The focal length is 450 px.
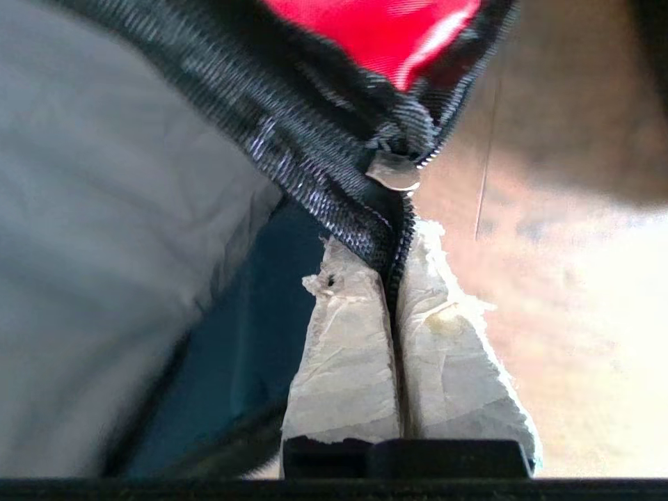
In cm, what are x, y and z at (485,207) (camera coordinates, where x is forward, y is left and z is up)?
(30.2, -10.2, 2.9)

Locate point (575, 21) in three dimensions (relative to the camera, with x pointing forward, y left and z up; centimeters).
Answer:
(24.6, -13.5, 12.8)

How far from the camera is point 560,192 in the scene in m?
0.298

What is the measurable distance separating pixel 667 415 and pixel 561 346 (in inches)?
6.58

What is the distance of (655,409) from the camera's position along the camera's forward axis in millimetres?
423

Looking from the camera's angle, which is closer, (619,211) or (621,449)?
(619,211)

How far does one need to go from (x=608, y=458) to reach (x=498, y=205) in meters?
0.339

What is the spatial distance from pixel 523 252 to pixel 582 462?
0.284 metres

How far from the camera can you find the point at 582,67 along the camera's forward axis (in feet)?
0.846

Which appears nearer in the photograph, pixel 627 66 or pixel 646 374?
pixel 627 66

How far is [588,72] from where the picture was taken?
0.259 meters

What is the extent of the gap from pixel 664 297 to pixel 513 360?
12.9cm

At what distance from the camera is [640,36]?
0.816ft

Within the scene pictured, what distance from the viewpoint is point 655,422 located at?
0.432 metres

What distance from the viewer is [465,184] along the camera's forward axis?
0.292 m

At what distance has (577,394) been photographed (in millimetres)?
404

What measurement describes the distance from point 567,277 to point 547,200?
74mm

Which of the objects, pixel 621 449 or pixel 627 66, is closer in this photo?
pixel 627 66

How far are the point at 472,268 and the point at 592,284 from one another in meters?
0.101

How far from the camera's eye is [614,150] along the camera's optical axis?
11.21 inches

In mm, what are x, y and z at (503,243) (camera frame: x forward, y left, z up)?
(317, -121, 5)
